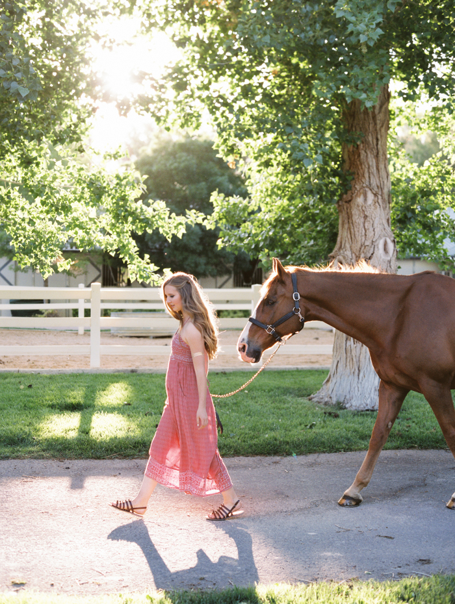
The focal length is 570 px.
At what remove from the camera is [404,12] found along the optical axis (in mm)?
7004

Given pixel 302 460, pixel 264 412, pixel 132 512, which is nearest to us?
pixel 132 512

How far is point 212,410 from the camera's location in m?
4.11

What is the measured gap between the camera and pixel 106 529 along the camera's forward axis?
3.75 meters

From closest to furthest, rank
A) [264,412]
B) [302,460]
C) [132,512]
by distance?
[132,512] → [302,460] → [264,412]

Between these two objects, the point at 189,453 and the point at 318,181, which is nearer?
the point at 189,453

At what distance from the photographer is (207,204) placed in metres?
24.5

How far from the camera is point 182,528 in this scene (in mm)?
3807

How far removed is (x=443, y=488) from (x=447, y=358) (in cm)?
132

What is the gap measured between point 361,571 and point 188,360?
1.75m

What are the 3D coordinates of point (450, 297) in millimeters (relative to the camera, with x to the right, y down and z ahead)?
(1647, -36, 4172)

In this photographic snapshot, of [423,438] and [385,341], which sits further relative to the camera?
[423,438]

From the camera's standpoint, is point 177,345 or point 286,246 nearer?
point 177,345

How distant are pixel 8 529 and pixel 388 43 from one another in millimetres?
6740

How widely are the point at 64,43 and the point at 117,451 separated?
18.2ft

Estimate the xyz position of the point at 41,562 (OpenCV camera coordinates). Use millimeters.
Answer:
(-1056, 1485, 3219)

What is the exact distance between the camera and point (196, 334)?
12.9ft

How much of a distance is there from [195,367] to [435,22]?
603cm

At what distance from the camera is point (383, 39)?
6.92m

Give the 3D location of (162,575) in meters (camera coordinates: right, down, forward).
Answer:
(-0.36, 1.51, 3.13)

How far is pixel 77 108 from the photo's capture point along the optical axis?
866 cm

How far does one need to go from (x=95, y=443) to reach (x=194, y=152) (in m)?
21.3

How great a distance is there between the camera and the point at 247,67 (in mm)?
7129
